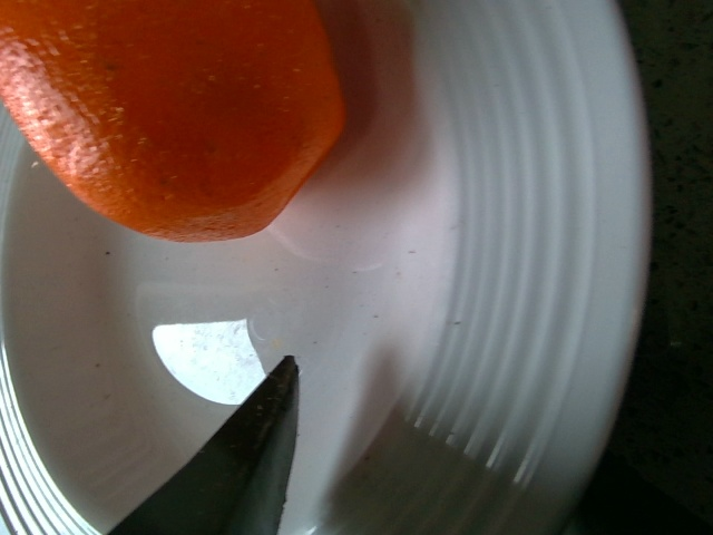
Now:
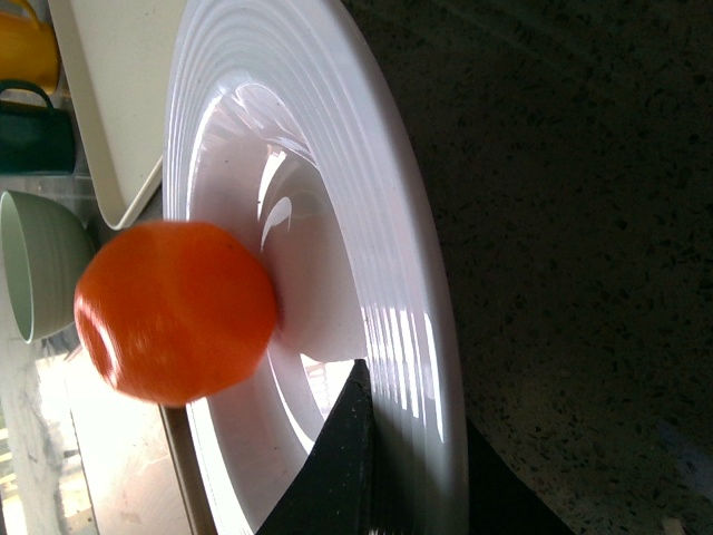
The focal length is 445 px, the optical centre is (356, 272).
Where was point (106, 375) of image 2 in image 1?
out of view
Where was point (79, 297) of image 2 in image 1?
out of view
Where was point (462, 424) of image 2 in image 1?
on the gripper
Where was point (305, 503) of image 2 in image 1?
on the gripper
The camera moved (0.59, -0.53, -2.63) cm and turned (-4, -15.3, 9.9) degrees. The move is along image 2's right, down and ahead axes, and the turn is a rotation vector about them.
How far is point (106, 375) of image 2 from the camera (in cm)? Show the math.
In image 1: out of view, so can't triangulate
Depth ~ 14.9 cm
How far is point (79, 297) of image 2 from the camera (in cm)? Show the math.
In image 1: out of view, so can't triangulate
Depth ~ 14.5 cm
